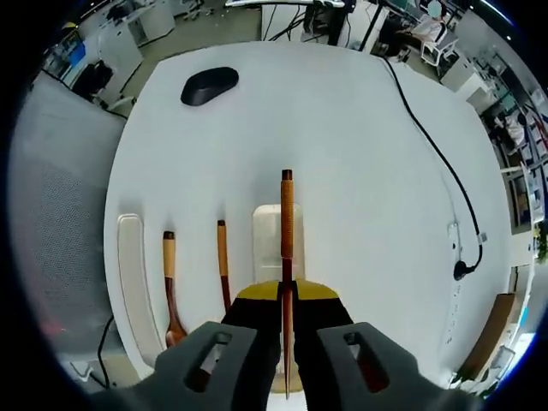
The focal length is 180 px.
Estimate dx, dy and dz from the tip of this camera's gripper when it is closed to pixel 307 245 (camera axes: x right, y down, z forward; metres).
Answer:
(0.018, -0.004, 0.072)

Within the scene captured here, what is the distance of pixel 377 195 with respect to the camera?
22.0cm

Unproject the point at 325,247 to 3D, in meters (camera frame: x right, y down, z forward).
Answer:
(0.050, 0.054, 0.200)

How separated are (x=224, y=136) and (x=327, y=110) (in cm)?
16.0

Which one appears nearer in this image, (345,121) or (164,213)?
(164,213)

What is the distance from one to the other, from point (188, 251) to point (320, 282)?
0.159 metres

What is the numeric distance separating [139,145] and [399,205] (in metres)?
0.413

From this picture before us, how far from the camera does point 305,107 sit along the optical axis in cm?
24.9

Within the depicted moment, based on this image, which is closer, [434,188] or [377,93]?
[434,188]

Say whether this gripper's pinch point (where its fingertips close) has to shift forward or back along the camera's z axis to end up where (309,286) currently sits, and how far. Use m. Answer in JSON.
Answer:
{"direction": "back", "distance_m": 0.032}

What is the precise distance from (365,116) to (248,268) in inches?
11.27

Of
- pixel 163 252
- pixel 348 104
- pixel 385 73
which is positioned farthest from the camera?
pixel 385 73

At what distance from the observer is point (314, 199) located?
21.4 cm

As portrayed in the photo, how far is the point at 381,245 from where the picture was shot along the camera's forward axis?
20.4 cm

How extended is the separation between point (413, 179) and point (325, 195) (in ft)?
0.521

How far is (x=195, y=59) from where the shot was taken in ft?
0.917

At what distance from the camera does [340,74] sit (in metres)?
0.281

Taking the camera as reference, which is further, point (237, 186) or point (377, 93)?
point (377, 93)

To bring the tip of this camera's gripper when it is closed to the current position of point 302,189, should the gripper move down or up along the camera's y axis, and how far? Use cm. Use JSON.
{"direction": "up", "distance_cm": 6.8}

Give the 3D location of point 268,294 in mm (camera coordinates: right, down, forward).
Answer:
(-7, 51, 88)

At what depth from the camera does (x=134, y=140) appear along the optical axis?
22.1 centimetres

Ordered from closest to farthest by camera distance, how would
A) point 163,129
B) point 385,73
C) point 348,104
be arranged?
1. point 163,129
2. point 348,104
3. point 385,73

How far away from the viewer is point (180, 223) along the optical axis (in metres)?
0.196

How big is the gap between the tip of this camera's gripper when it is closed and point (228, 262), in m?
0.096

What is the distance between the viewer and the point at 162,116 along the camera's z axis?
0.234 metres

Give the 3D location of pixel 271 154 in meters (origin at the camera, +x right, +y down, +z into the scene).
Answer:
(-0.013, -0.058, 0.225)

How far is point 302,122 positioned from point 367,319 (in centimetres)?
28.6
